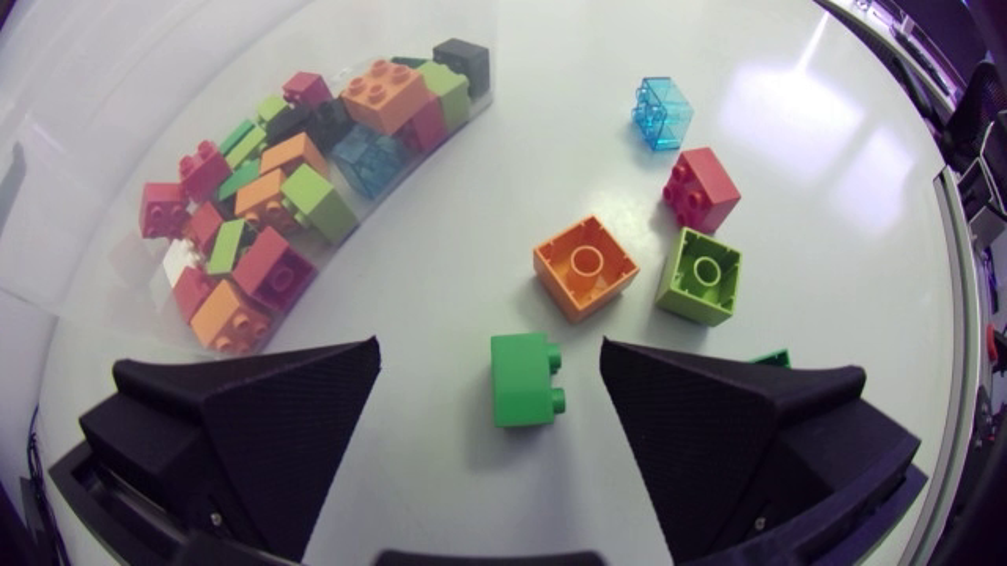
If the camera pans right, does the lime-green square duplo brick at (699, 275) leave the frame later or earlier than whatever is at the centre right now?
later

If y coordinates were measured upward from the bottom edge of the photo, which of the translucent blue duplo brick at (664, 115) or the orange square duplo brick at (586, 269) would have the larger y?
the translucent blue duplo brick

Which side of the red duplo brick at (702, 187) do I nudge, right or left, so it ends up closer to the middle of the image?
right

The gripper is over the red duplo brick at (702, 187) and must go to the solid green duplo brick at (527, 379). Which way across the image should it move, right or left?
left

Poking the translucent blue duplo brick at (664, 115) so it moves toward the image's vertical centre line: right or left side?
right

Which border of the image, right or left, is nearer to the lime-green square duplo brick at (699, 275)?
right

